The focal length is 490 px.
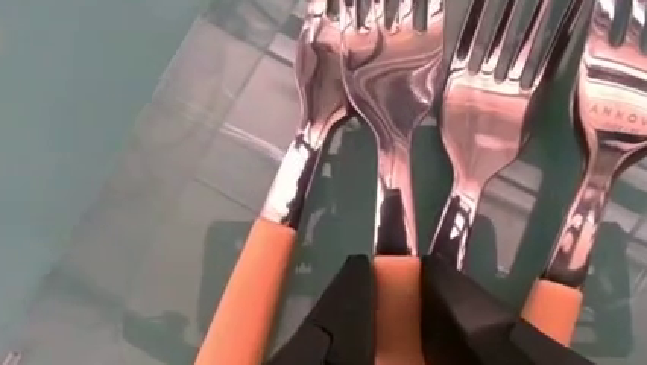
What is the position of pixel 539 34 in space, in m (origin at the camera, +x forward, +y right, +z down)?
(0.105, 0.047, -0.032)

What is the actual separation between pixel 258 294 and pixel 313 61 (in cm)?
5.2

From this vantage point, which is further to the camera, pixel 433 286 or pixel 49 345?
pixel 49 345

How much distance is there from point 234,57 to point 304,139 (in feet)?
0.096

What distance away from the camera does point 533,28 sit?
10.6cm

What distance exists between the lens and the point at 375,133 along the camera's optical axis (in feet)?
0.349

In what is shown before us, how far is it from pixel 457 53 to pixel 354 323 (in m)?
0.064

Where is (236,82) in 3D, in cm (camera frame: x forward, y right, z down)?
(12.1, -2.1, -2.4)

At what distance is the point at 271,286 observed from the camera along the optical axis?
0.351ft

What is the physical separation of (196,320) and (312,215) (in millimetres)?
40

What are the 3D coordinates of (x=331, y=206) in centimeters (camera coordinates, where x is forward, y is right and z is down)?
(11.4, 0.2, 0.6)

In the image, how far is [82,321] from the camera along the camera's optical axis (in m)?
0.127

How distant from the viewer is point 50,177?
0.424ft

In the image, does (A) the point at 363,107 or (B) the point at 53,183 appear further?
(B) the point at 53,183

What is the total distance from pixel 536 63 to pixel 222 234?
0.268 ft

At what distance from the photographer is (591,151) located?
0.099 meters

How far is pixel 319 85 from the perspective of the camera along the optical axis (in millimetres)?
109

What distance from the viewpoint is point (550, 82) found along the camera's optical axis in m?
0.106

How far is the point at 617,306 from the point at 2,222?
0.153 meters

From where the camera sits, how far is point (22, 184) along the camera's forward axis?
0.131 m

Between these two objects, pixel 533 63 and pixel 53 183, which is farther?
pixel 53 183
